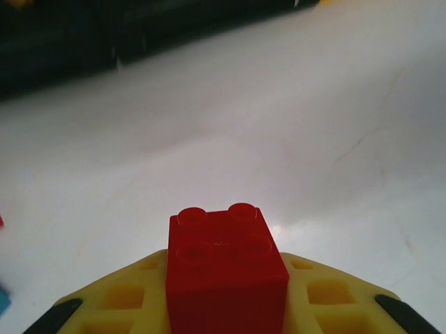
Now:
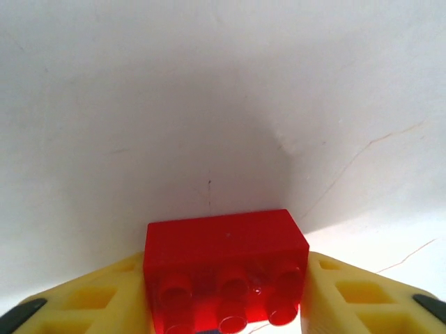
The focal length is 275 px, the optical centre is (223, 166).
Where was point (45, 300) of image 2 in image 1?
on the gripper
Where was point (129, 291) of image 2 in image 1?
on the gripper
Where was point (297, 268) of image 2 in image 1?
on the gripper
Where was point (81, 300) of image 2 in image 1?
on the gripper
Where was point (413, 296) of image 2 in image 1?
on the gripper
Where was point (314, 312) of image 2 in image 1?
on the gripper
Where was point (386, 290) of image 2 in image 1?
on the gripper
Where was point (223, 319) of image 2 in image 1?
out of view
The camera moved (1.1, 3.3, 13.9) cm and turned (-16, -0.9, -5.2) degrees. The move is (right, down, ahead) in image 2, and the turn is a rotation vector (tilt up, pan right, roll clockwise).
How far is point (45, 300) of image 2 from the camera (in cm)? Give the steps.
In image 1: it moves with the camera, so can't triangulate
Estimated depth: about 6.4 cm
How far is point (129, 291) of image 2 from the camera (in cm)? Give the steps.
In image 1: it moves with the camera, so can't triangulate
Estimated depth: about 6.8 cm
